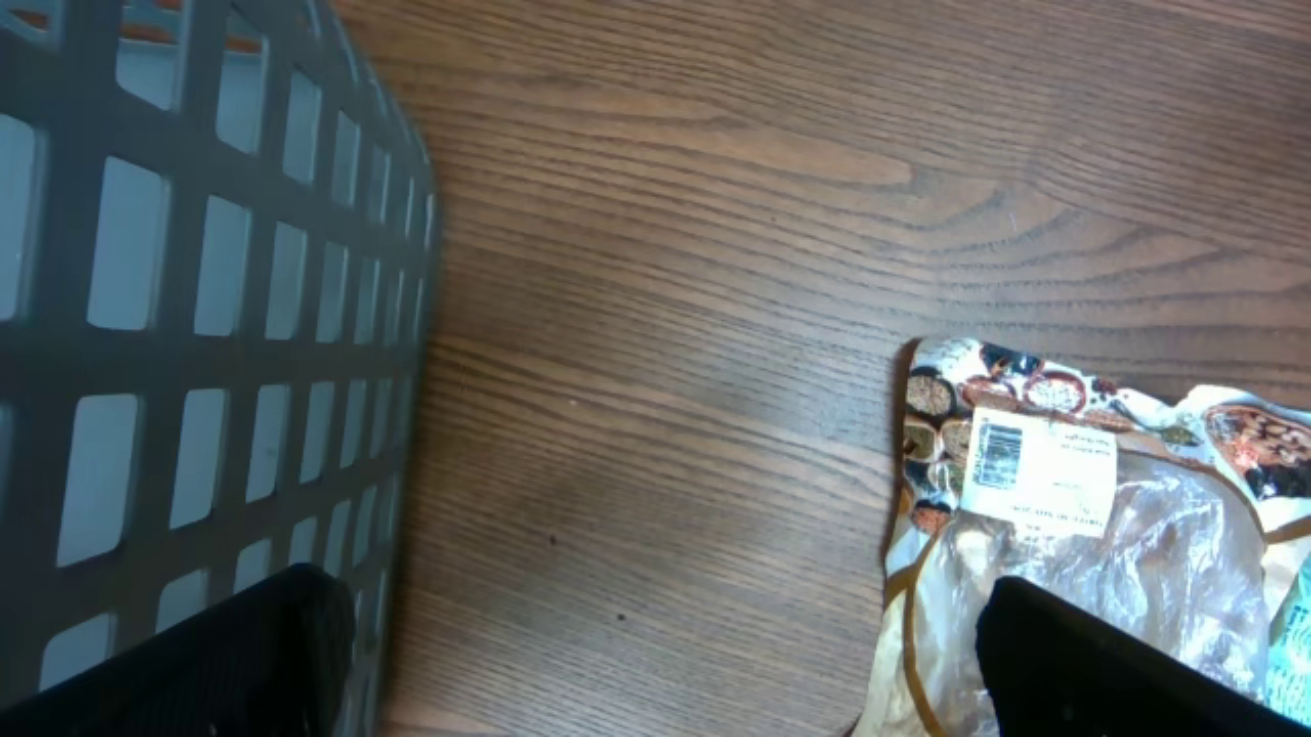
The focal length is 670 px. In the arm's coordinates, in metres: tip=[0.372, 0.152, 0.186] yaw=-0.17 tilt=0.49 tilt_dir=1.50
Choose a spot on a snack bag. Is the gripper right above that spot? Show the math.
Snack bag: pixel (1113, 494)
Spot straight below the gripper: (679, 461)
Gap right in the picture ~ 0.160 m
Gap up in the picture ~ -0.006 m
Picture right, in the arm's axes = (cos(yaw), sin(yaw)) = (cos(-0.17), sin(-0.17)) = (0.986, -0.169)
Picture up, in the arm's axes = (-sin(yaw), cos(yaw)) = (0.169, 0.986)
Move = gap right * picture right + gap up * picture up = 0.160 * (0.986, -0.169) + (-0.006) * (0.169, 0.986) = (0.157, -0.033) m
Goal = tip + move = (0.372, 0.152) + (0.157, -0.033) = (0.529, 0.119) m
Distance to move = sqrt(0.157**2 + (-0.033)**2) = 0.160 m
Lined up (within 0.02 m)? 0.160 >= 0.02, so no
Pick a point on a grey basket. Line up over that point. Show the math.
Grey basket: pixel (242, 310)
Spot straight below the gripper: (679, 461)
Gap right in the picture ~ -0.091 m
Gap up in the picture ~ 0.047 m
Picture right, in the arm's axes = (cos(yaw), sin(yaw)) = (cos(-0.17), sin(-0.17)) = (0.986, -0.169)
Picture up, in the arm's axes = (-sin(yaw), cos(yaw)) = (0.169, 0.986)
Move = gap right * picture right + gap up * picture up = -0.091 * (0.986, -0.169) + 0.047 * (0.169, 0.986) = (-0.082, 0.062) m
Goal = tip + move = (0.372, 0.152) + (-0.082, 0.062) = (0.290, 0.214) m
Distance to move = sqrt((-0.082)**2 + 0.062**2) = 0.103 m
Already lined up (within 0.02 m)? 0.103 >= 0.02, so no
